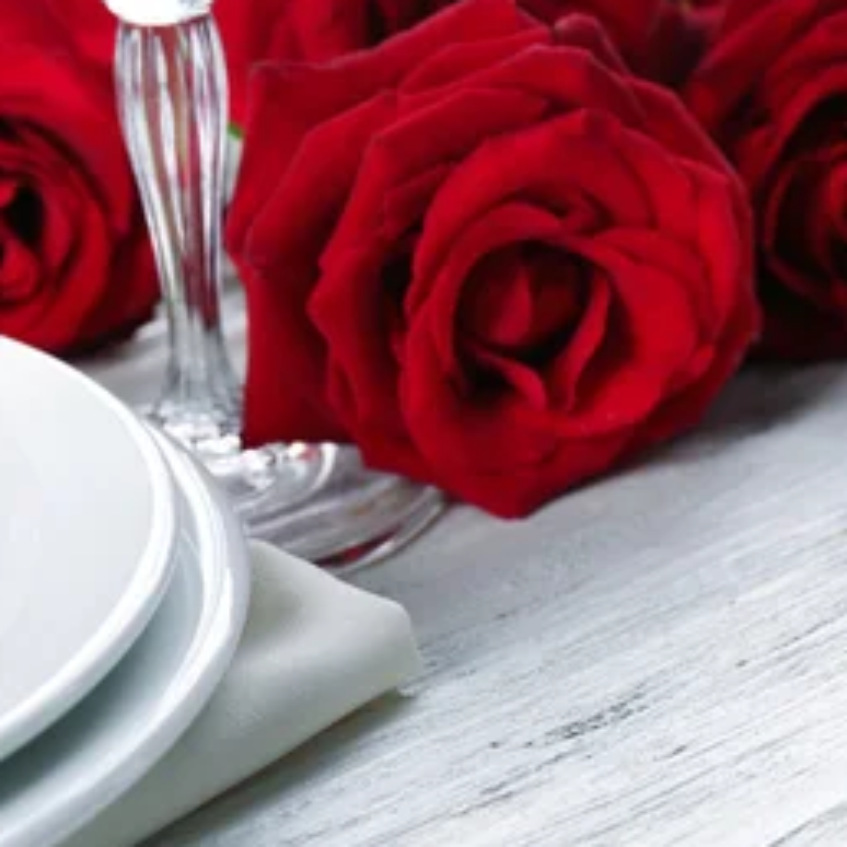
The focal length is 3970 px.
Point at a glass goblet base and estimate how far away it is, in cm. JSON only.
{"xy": [313, 497], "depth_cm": 59.7}
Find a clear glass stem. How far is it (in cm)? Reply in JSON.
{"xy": [172, 119], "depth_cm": 57.8}
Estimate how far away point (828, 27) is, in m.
0.608
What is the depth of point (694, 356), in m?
0.572
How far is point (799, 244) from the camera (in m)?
0.618
